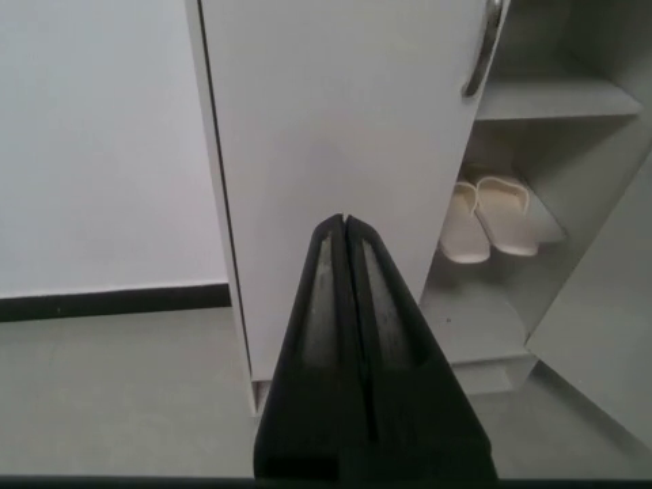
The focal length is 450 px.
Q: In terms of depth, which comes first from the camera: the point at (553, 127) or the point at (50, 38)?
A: point at (50, 38)
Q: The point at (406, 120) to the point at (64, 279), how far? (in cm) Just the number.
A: 72.0
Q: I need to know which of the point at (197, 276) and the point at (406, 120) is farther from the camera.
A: point at (197, 276)
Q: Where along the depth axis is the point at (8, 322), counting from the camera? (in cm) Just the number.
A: 85.8
